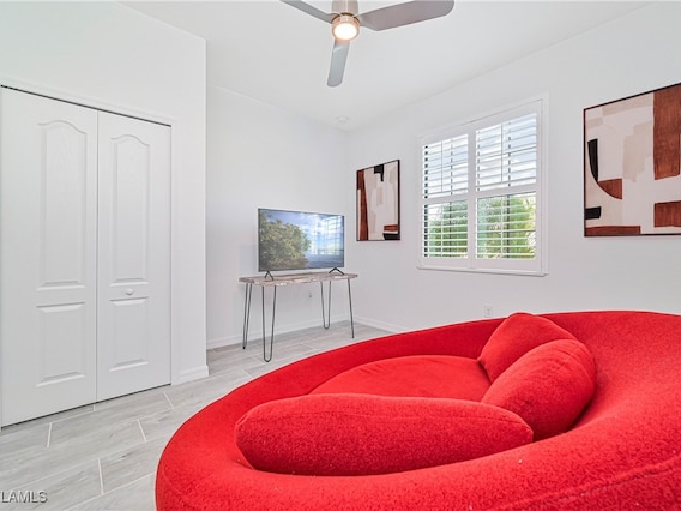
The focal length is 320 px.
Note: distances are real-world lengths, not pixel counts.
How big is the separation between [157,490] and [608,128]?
3252mm

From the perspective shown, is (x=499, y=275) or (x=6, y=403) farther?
(x=499, y=275)

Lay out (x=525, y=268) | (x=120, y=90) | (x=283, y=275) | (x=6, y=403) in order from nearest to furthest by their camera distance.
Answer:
(x=6, y=403)
(x=120, y=90)
(x=525, y=268)
(x=283, y=275)

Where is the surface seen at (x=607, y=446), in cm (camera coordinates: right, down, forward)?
(34, 24, 39)

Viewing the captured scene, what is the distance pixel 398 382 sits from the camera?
1.20m

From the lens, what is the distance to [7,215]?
75.4 inches

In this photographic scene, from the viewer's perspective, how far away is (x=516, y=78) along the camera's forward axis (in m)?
2.88

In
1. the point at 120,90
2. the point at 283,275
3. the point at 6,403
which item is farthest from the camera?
the point at 283,275

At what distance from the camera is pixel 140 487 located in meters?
1.46

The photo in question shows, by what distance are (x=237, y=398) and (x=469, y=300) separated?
275 centimetres

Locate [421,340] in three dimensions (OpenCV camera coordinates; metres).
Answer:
(0.41, 0.42, 1.57)

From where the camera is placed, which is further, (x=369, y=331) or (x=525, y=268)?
(x=369, y=331)

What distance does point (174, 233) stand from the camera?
8.17 feet

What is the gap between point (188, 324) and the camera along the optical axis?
8.47 ft

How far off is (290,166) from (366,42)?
1751 mm

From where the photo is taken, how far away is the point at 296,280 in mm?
3262

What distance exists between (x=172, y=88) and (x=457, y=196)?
9.07 feet

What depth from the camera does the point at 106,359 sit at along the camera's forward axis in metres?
2.24

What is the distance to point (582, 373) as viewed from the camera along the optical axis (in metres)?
0.74

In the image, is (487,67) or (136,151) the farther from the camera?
(487,67)

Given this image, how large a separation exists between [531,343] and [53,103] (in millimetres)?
2950

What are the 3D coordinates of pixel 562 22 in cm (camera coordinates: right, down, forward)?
(169, -177, 236)

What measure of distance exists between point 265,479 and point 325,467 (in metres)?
0.10
